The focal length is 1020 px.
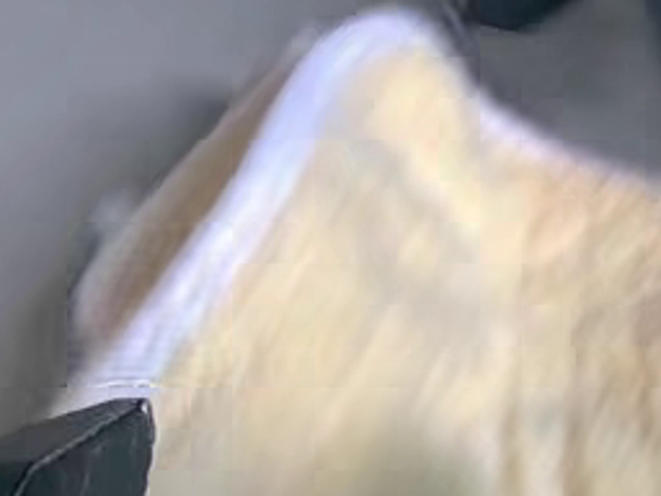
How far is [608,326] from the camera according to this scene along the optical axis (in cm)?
21.5

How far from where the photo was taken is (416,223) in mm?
205

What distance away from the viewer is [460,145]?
8.76 inches

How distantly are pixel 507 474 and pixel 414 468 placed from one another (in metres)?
0.018

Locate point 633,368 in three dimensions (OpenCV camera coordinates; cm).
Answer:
(6.3, 2.5, 20.7)

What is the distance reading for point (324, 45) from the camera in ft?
0.677

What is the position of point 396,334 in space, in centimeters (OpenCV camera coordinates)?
(1.2, 1.6, 18.7)

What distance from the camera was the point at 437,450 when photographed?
173 millimetres

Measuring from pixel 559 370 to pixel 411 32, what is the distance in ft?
0.254

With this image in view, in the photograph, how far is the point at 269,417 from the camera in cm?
16.4

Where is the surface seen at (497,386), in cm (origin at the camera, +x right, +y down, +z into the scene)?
(3.2, 2.6, 19.1)

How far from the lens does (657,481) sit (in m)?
0.185

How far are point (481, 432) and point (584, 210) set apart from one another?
0.249ft

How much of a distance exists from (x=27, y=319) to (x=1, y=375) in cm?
1.3

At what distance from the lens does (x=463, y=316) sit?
200 millimetres

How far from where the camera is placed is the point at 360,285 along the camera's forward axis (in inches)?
7.43
